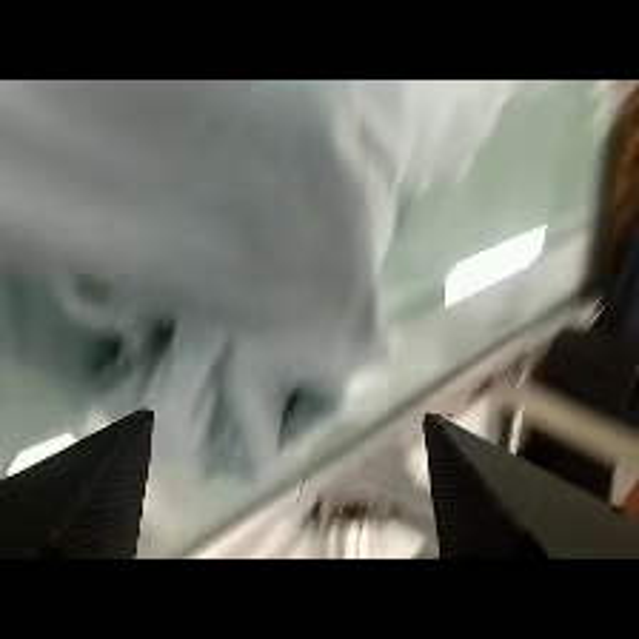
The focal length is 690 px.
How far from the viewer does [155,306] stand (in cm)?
26.9

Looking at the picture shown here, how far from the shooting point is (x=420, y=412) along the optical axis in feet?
1.418

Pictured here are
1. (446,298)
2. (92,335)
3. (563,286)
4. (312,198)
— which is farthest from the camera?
(563,286)

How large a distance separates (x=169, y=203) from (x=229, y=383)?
3.37 inches

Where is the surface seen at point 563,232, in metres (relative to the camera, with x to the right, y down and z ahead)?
(0.222, -0.082, 0.573)

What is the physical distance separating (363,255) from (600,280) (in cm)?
36.0

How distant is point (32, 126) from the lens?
22.1cm

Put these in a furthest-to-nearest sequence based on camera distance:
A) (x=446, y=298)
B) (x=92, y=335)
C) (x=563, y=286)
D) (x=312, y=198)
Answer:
(x=563, y=286), (x=446, y=298), (x=312, y=198), (x=92, y=335)

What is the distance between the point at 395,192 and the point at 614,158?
1.135 ft

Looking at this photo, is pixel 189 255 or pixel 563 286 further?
pixel 563 286

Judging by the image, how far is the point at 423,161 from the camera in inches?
15.56

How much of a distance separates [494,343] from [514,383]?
5.0 cm

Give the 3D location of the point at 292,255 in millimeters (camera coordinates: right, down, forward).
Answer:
(-3, -36, 324)

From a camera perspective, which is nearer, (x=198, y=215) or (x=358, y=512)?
(x=198, y=215)

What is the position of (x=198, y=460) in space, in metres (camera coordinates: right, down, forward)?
(-0.044, 0.057, 0.301)

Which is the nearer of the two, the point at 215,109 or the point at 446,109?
the point at 215,109

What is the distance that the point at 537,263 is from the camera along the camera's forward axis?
543 millimetres

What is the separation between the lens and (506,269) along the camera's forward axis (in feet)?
1.648

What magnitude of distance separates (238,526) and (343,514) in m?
0.078

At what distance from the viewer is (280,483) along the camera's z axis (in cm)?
35.2

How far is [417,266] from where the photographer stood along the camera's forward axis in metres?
0.409

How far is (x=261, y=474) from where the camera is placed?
1.102ft

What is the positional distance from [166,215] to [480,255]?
0.875 ft
